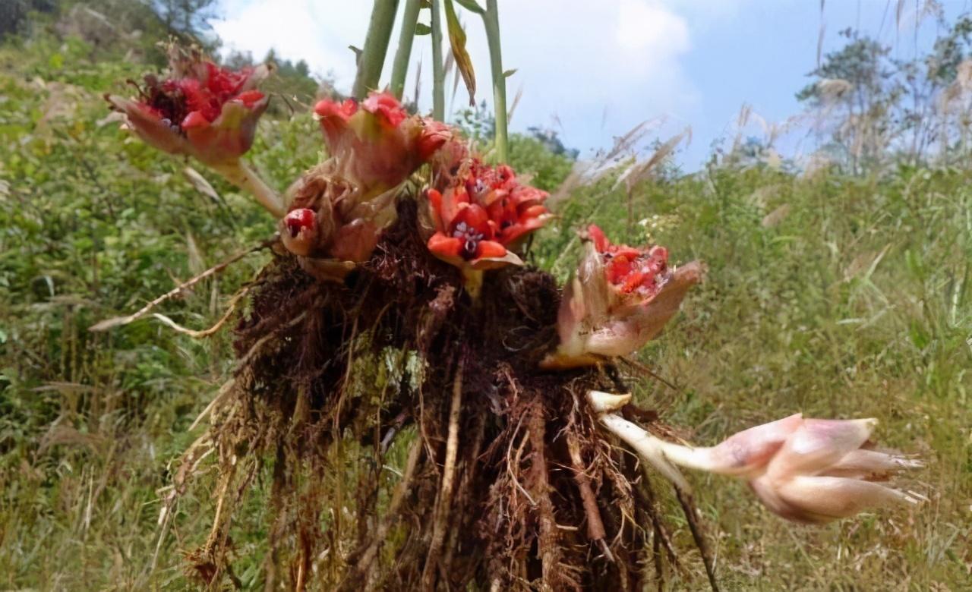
How much distance separates the camera from the red flower bud at (198, 111)? Use a full sentence.
The range from the camera to the red flower bud at (198, 111) is 49.0 cm.
I'm about to grab the pale pink bud at (806, 466). How wide is it? Use a full sentence.
Edge to edge, the pale pink bud at (806, 466) spans 4.0 cm.
The pale pink bud at (806, 466) length? Use a full sentence.
In real life, the pale pink bud at (806, 466) is about 10.4 cm long.
So how far away from us is the pale pink bud at (806, 466) in this picture? Use a full sentence.
The range from the camera to the pale pink bud at (806, 466) is 42.8 cm.
